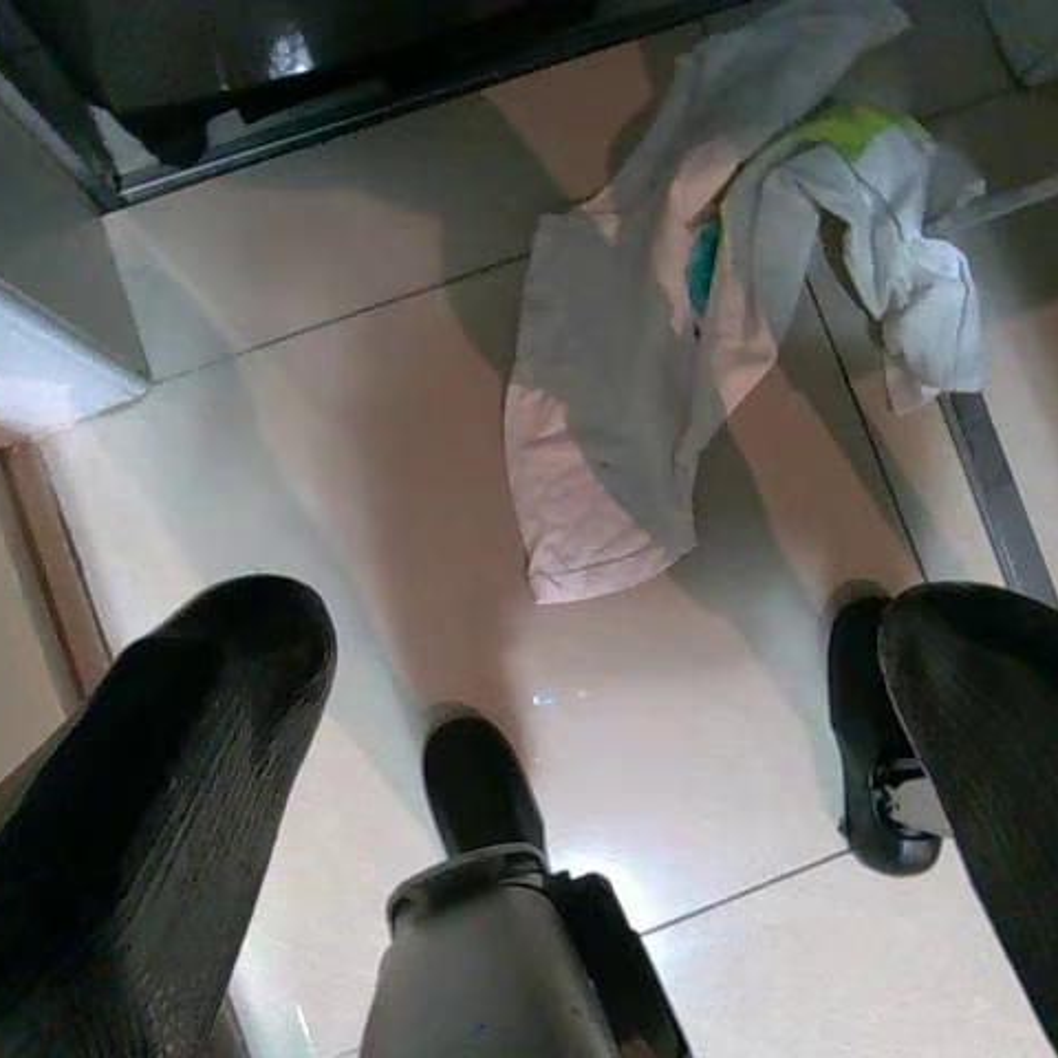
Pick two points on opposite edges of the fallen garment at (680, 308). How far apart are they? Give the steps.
Real size ≈ 34.9 cm
Edge pixels: (506, 410), (950, 152)
Size in pixels = √((950 - 506)² + (410 - 152)²) = 514 px
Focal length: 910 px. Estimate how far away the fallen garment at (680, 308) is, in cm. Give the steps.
Distance = focal length × real size / size in pixels = 910 × 34.9 / 514 = 61.8 cm
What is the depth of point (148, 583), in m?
0.630
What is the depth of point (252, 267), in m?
0.642
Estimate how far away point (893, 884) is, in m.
0.642
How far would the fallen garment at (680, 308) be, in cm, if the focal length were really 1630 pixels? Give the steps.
Distance = focal length × real size / size in pixels = 1630 × 34.9 / 514 = 110.7 cm
